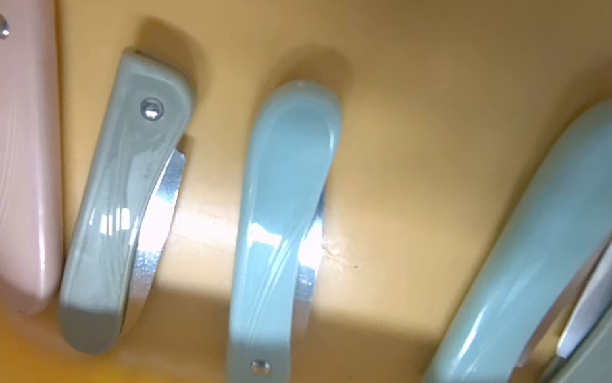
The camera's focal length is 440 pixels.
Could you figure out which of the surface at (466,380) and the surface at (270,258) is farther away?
The surface at (466,380).

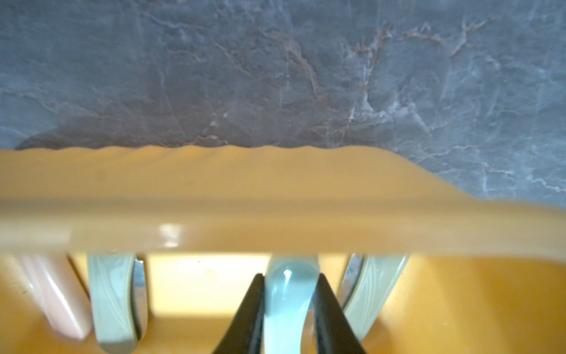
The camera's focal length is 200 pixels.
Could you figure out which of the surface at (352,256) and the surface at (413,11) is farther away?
The surface at (352,256).

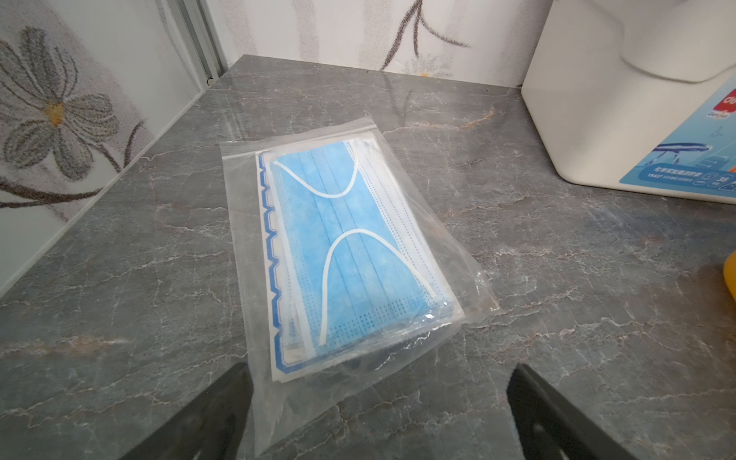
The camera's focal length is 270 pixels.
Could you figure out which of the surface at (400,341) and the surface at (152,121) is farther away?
The surface at (152,121).

